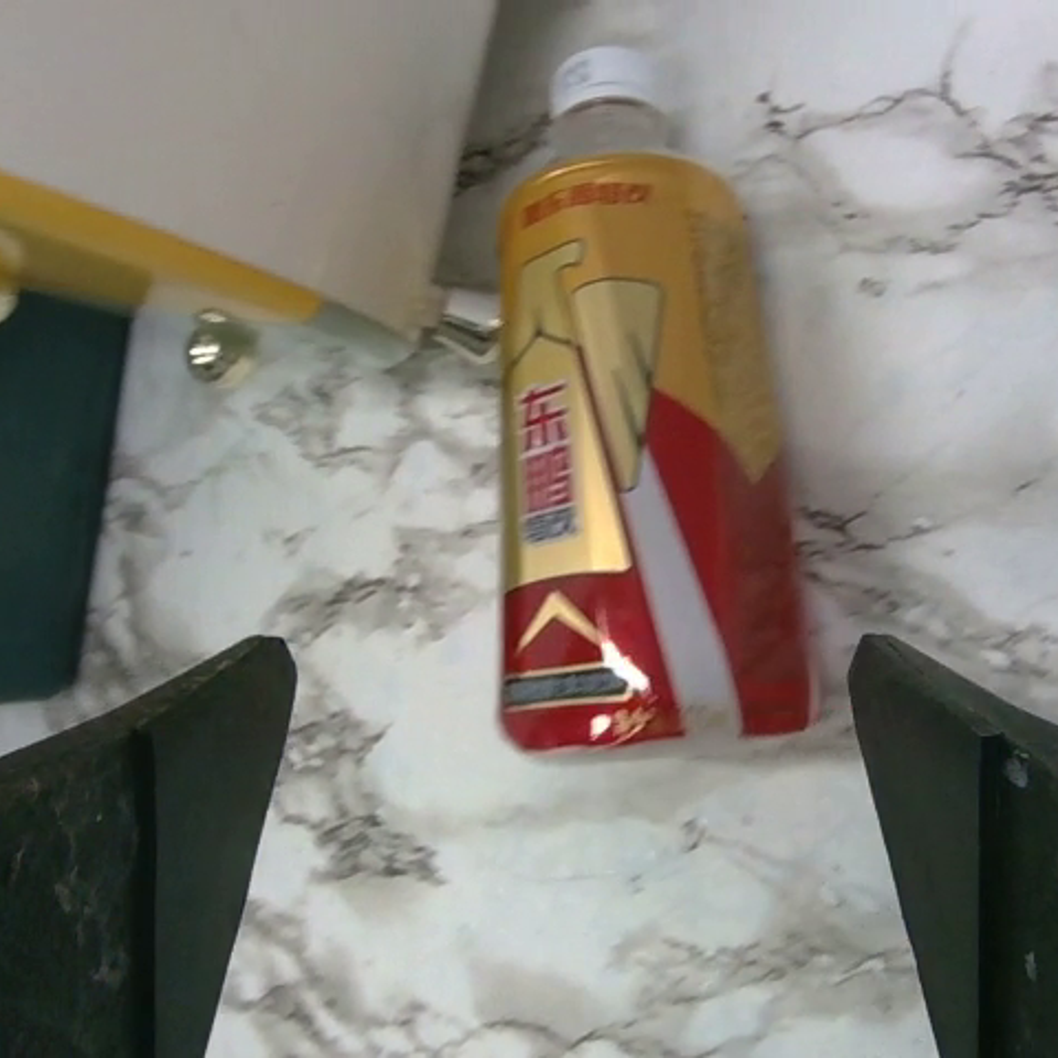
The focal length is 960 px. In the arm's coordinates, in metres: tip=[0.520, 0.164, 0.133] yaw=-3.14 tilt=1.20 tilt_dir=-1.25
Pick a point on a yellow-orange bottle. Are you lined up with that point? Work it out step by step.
Yellow-orange bottle: at (657, 644)
Going straight down, the gripper lands at: (862, 680)
Error right in the picture ≈ -0.016 m
Error up in the picture ≈ 0.006 m
Picture right, in the arm's axes = (cos(yaw), sin(yaw)) = (cos(-3.14), sin(-3.14)) = (-1.000, -0.002)
Picture up, in the arm's axes = (-sin(yaw), cos(yaw)) = (0.002, -1.000)
Move = error right * picture right + error up * picture up = -0.016 * (-1.000, -0.002) + 0.006 * (0.002, -1.000) = (0.016, -0.006) m
Goal = tip + move = (0.520, 0.164) + (0.016, -0.006) = (0.536, 0.158) m
Length of the move = sqrt(0.016^2 + (-0.006)^2) = 0.017 m
Lined up (within 0.02 m)? 0.017 < 0.02, so yes
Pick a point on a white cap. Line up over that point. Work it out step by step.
White cap: at (611, 71)
Going straight down, the gripper lands at: (862, 680)
Error right in the picture ≈ -0.036 m
Error up in the picture ≈ 0.158 m
Picture right, in the arm's axes = (cos(yaw), sin(yaw)) = (cos(-3.14), sin(-3.14)) = (-1.000, -0.002)
Picture up, in the arm's axes = (-sin(yaw), cos(yaw)) = (0.002, -1.000)
Move = error right * picture right + error up * picture up = -0.036 * (-1.000, -0.002) + 0.158 * (0.002, -1.000) = (0.036, -0.158) m
Goal = tip + move = (0.520, 0.164) + (0.036, -0.158) = (0.556, 0.006) m
Length of the move = sqrt(0.036^2 + (-0.158)^2) = 0.162 m
Lined up already (within 0.02 m)? 0.162 >= 0.02, so no
